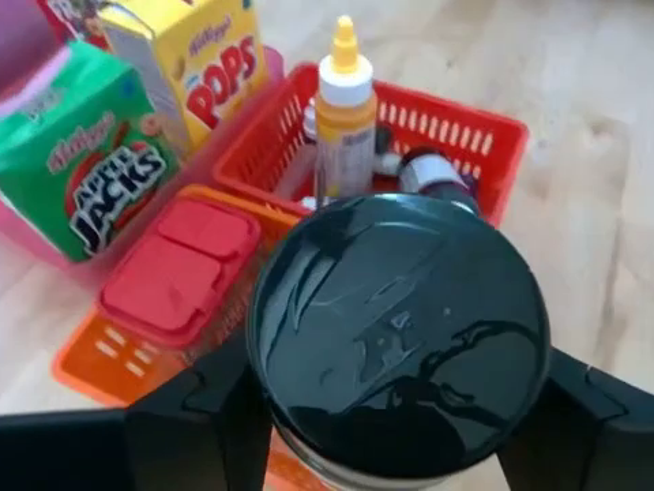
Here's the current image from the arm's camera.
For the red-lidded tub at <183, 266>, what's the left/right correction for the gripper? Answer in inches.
left 2.8 inches
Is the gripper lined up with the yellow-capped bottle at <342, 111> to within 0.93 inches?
no
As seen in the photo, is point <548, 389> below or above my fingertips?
below
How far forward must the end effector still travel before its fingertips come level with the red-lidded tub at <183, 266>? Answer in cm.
about 6.6 centimetres
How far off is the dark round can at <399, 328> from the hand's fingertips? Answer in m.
about 0.037 metres
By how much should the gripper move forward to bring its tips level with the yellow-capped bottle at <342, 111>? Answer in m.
about 0.142 metres
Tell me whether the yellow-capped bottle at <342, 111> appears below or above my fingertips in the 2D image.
above
